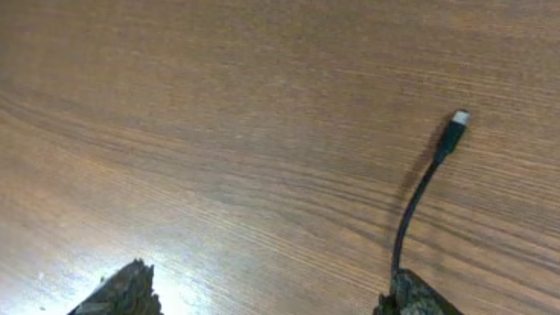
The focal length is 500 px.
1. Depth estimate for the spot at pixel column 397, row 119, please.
30.5 cm
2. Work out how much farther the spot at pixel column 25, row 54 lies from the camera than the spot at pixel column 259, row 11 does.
15.1 cm
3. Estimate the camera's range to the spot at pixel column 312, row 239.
32.7 cm
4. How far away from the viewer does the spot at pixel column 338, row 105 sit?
32.5 cm
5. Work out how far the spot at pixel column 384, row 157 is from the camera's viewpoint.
30.7 cm
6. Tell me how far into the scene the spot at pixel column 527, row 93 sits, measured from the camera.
26.9 cm
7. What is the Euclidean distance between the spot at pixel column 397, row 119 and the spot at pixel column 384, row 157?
2.5 cm
